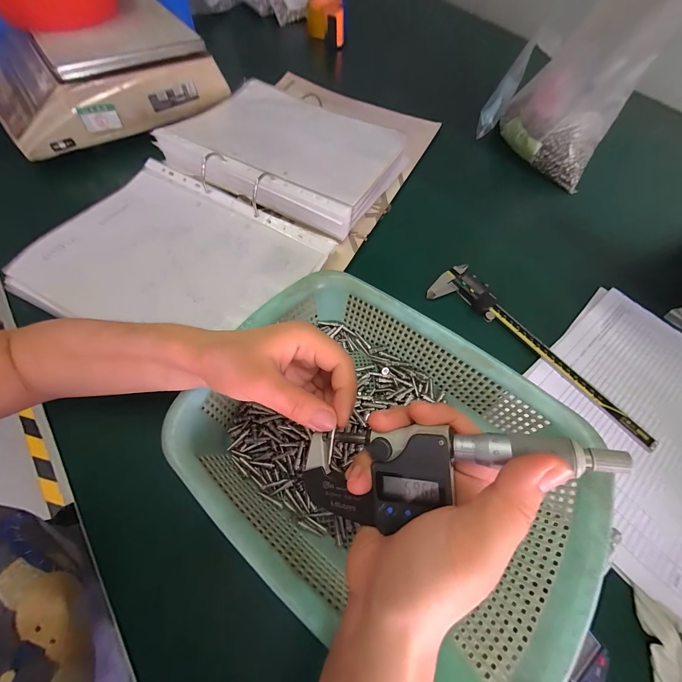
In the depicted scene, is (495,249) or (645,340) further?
(495,249)

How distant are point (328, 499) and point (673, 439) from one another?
37.2 cm

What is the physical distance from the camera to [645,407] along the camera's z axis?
31.9cm

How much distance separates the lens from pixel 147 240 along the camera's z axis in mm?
369

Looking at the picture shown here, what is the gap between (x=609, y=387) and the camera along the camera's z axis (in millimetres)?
328

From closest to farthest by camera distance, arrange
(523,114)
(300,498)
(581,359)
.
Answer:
(300,498)
(581,359)
(523,114)

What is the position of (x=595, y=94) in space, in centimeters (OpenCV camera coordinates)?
(37.2, -36.1, 42.6)

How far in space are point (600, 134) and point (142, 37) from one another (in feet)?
2.283

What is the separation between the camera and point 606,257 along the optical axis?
596 millimetres

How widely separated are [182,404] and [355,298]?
0.593 feet

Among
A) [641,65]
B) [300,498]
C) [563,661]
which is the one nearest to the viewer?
[563,661]

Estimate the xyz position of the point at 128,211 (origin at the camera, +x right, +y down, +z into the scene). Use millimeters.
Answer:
(-278, -170, 382)

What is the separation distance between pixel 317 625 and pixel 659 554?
11.89 inches

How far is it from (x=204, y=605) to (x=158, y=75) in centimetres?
66.2

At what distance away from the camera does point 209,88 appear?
462mm

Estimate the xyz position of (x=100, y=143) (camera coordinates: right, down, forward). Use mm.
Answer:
(-362, -296, 438)

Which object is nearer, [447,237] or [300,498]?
[300,498]

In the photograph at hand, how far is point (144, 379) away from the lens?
22.3 centimetres

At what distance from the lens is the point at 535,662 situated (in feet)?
0.553

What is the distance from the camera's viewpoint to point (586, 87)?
16.16 inches

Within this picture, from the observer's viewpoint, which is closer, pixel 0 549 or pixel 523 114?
pixel 0 549

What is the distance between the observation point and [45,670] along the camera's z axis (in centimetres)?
16.0

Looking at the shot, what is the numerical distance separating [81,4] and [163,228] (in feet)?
1.124
